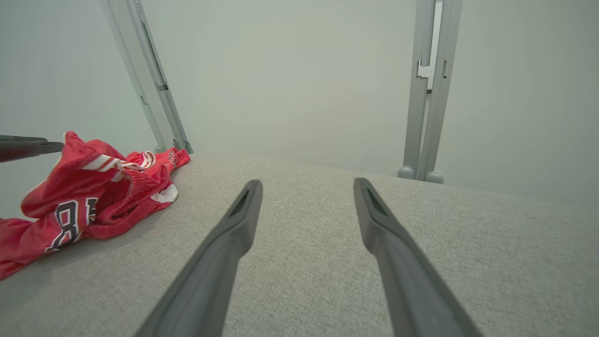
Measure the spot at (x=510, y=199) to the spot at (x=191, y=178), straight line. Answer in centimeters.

48.5 centimetres

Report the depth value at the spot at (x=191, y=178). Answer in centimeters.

42.4 centimetres

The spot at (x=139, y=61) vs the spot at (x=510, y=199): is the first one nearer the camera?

no

